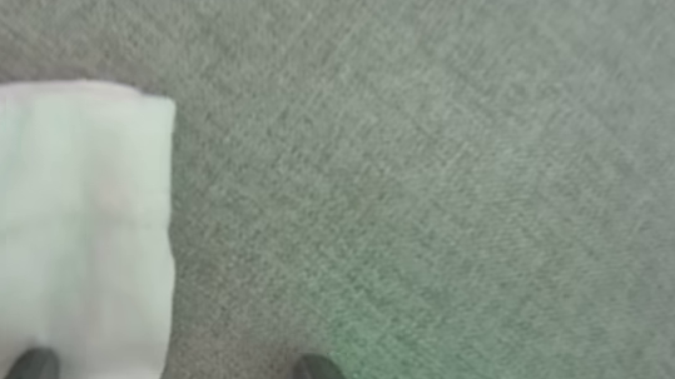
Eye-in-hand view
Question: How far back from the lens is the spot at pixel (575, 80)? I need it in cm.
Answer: 14.0 cm

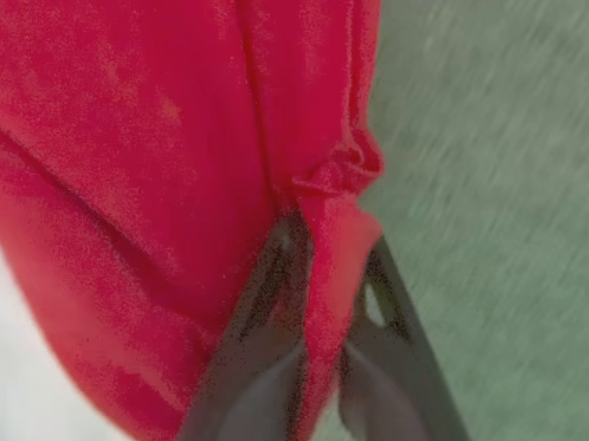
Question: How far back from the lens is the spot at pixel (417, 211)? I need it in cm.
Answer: 11.3 cm

